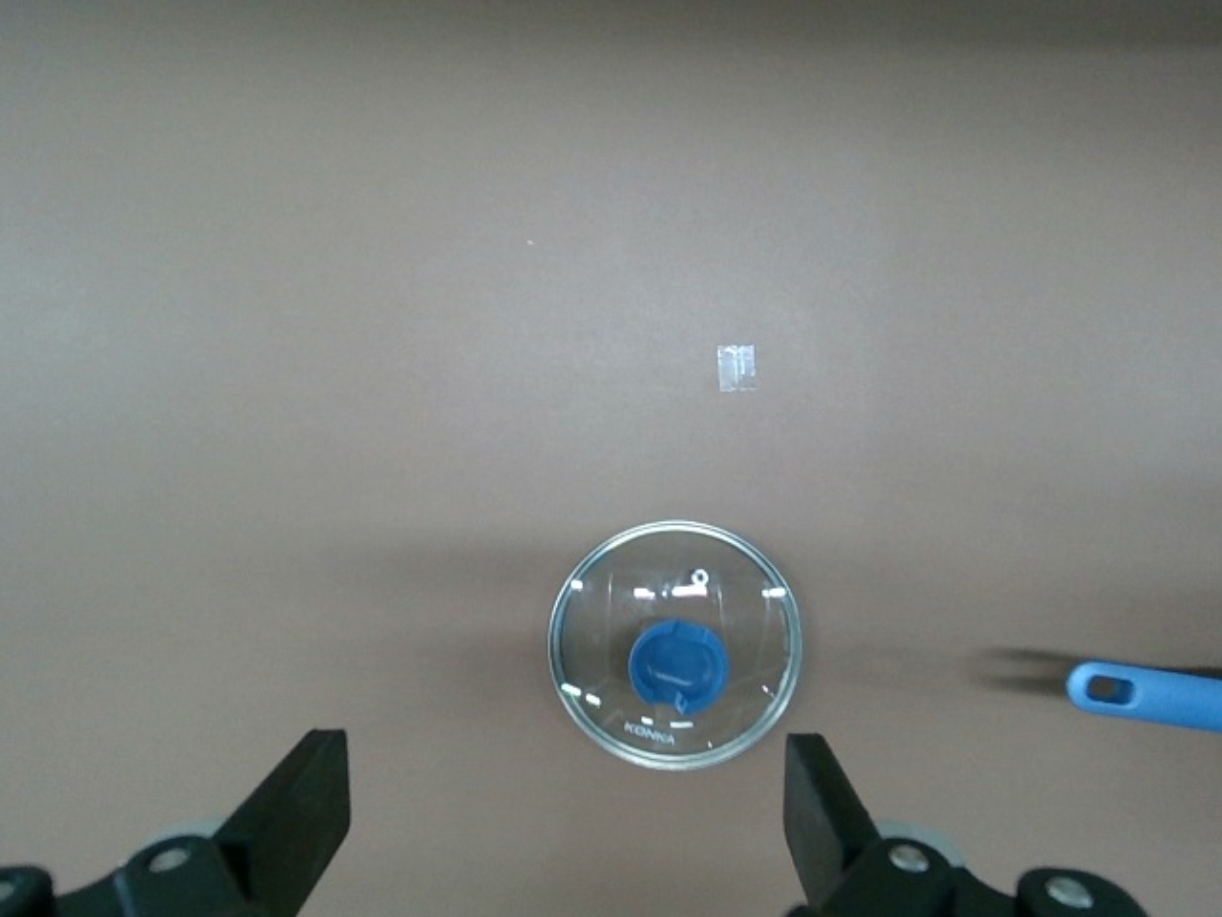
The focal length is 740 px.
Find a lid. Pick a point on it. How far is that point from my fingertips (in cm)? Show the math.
Where the fingertips would meet: at (570, 746), depth ≈ 16.4 cm
Lid: at (673, 646), depth ≈ 46.2 cm
Forward = object depth - fingertip depth = 46.2 - 16.4 = 29.8 cm
Right of the fingertips ≈ 4.5 cm
Down from the fingertips ≈ 5.0 cm
Total distance = sqrt(forward^2 + right^2 + down^2) = sqrt(29.8^2 + 4.5^2 + 5.0^2) = 30.5 cm
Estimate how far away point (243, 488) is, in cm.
50.6
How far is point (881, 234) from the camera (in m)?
0.488
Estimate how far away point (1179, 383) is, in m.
0.492
